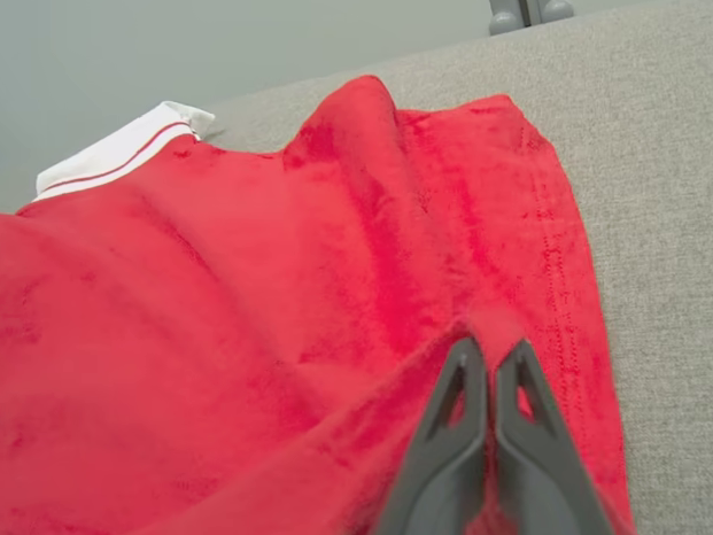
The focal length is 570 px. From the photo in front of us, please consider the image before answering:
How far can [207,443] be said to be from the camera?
0.226 m

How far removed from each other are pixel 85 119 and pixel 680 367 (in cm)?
106.9

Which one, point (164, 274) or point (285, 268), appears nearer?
point (285, 268)

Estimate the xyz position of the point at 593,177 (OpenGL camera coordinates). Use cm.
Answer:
(10.6, 4.1, -24.6)

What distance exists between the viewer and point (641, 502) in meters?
0.150

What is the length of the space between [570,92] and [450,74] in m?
0.099

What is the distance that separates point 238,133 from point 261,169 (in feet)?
0.318

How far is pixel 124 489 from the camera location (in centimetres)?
23.1

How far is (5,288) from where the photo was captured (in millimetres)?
338

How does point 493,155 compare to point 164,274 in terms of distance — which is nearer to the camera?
point 493,155

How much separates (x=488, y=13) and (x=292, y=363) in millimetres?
679

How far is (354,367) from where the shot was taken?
0.680ft

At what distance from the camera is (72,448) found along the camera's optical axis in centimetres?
25.5

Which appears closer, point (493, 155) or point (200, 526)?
point (200, 526)

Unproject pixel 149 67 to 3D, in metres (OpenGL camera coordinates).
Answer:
(-0.302, 0.298, -0.943)

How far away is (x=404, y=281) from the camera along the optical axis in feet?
0.719

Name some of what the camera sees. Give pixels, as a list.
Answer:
- hem (480, 338)

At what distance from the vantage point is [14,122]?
108.8 cm
